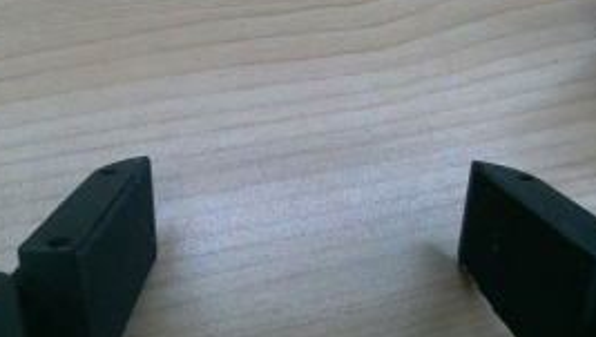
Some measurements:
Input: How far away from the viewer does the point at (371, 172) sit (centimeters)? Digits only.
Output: 12.3
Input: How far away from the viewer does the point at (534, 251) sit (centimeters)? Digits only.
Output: 7.5
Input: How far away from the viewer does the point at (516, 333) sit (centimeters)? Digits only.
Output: 8.1
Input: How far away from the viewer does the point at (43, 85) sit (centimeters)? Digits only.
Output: 12.7
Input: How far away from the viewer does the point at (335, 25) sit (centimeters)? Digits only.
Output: 14.5
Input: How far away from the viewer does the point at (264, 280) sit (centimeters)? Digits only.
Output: 10.8
